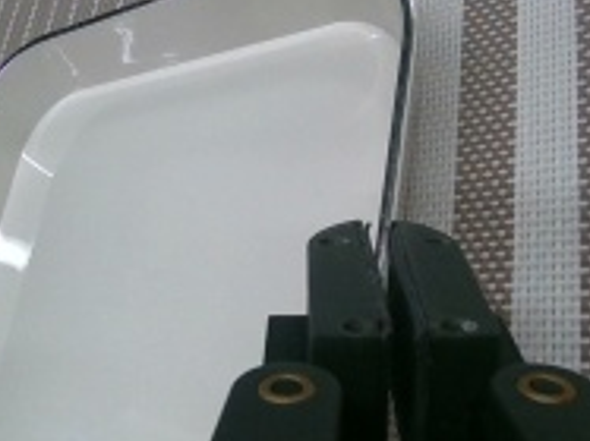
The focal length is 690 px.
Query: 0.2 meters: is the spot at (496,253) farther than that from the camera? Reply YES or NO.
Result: NO
